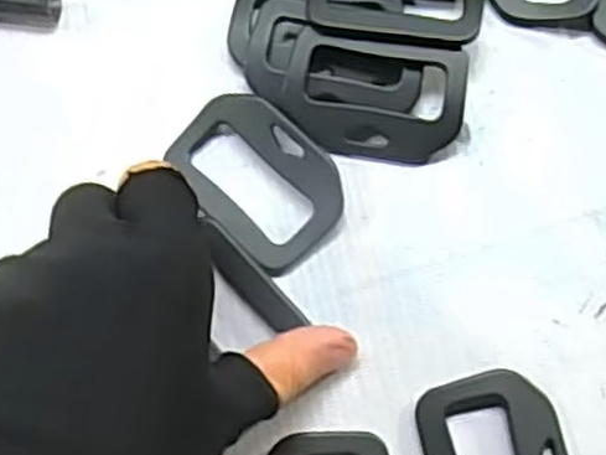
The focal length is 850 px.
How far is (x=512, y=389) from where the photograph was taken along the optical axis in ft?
0.842

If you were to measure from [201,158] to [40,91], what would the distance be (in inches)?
2.51

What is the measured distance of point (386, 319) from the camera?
0.888 ft

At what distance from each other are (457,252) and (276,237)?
2.34 inches

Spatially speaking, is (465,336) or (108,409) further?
(465,336)

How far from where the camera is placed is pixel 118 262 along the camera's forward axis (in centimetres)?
20.3

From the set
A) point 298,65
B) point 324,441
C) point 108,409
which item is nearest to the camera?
point 108,409

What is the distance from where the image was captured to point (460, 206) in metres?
0.279

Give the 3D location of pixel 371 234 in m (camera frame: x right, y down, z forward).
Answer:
(0.023, 0.002, 0.279)

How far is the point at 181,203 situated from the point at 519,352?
4.59 inches

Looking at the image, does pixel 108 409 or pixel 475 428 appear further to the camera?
pixel 475 428

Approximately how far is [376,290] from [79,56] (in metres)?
0.136

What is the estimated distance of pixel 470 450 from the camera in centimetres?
25.8

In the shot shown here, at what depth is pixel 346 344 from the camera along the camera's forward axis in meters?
0.256

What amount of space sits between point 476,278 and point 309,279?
0.178 feet

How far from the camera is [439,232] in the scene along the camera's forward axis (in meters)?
0.277

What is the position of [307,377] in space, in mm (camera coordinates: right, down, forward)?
(2, 44, 248)

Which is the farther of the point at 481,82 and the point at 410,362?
the point at 481,82

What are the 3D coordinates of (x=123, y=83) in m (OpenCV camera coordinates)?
(-0.063, -0.051, 0.300)

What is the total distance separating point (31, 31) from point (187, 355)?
158 millimetres

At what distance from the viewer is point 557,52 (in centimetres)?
29.4

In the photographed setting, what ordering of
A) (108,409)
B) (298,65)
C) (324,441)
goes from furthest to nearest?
(298,65)
(324,441)
(108,409)

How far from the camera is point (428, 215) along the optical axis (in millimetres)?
280
